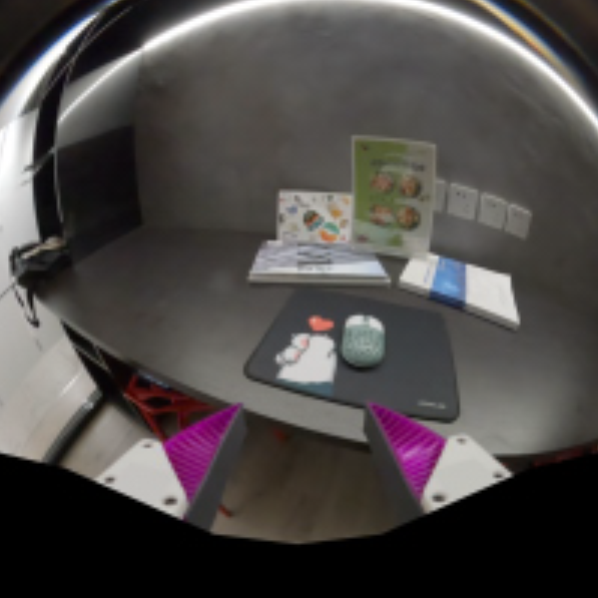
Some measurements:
**Question:** Roughly how far is the surface at [455, 419] from the surface at [482, 419] in the actual scene? Tell me briefly.
**Answer:** It comes to 4.9 centimeters.

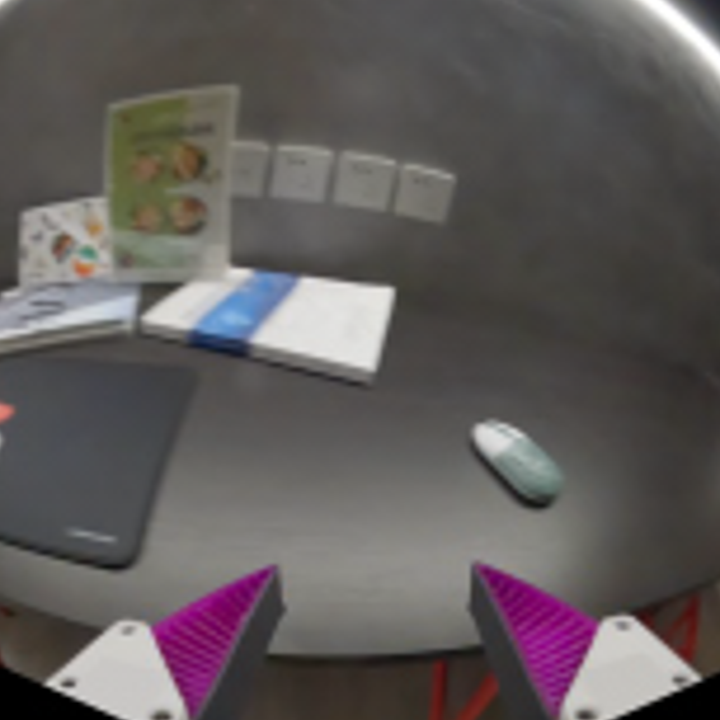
**Question:** Roughly how far is the surface at [195, 336] from the surface at [232, 247] in the actual scene? Tell me briefly.
**Answer:** It comes to 28.7 centimeters.

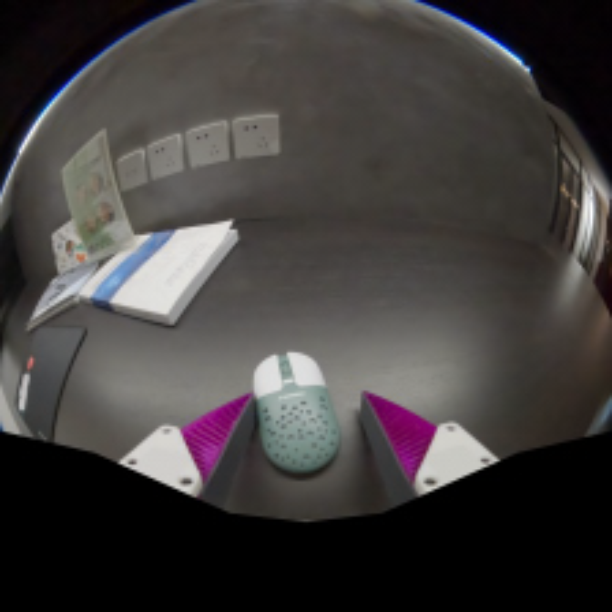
**Question:** Roughly how far is the surface at [400, 165] from the surface at [277, 244] in the actual scene? Tell me briefly.
**Answer:** It comes to 30.4 centimeters.

